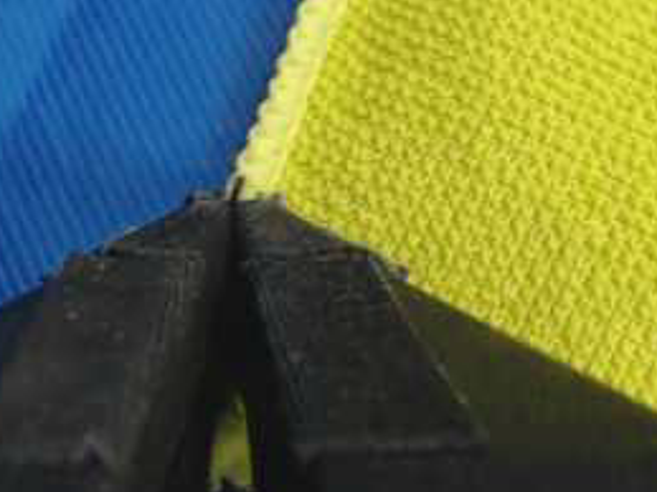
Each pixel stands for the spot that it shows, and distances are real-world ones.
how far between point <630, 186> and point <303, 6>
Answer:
roughly 3.3 cm
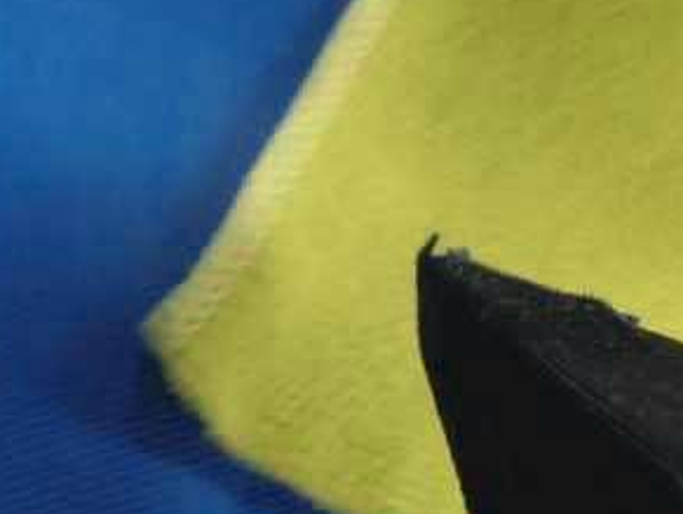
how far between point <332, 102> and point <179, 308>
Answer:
roughly 3.5 cm
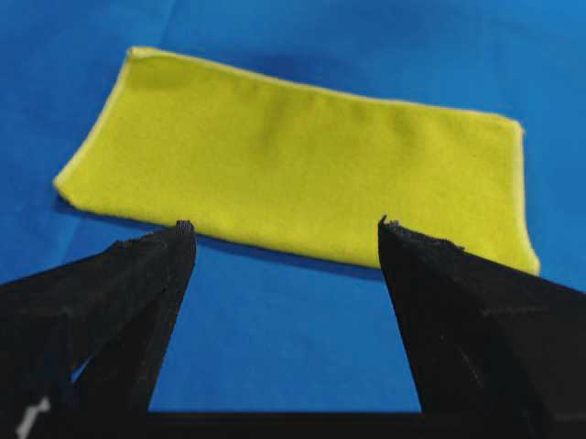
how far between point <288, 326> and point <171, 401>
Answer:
roughly 7.5 cm
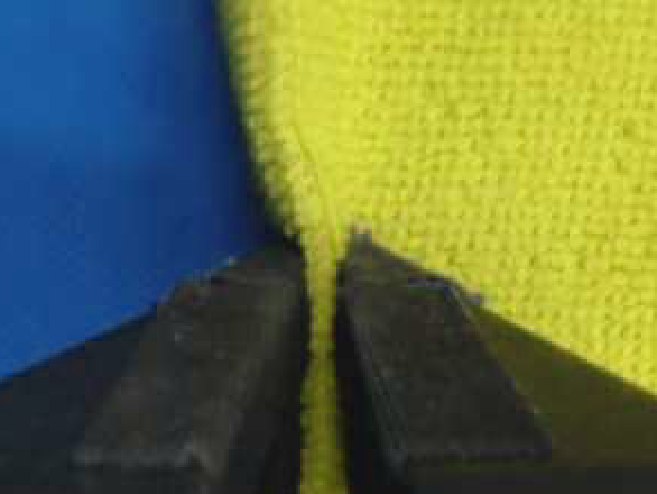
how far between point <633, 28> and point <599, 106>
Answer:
roughly 0.9 cm
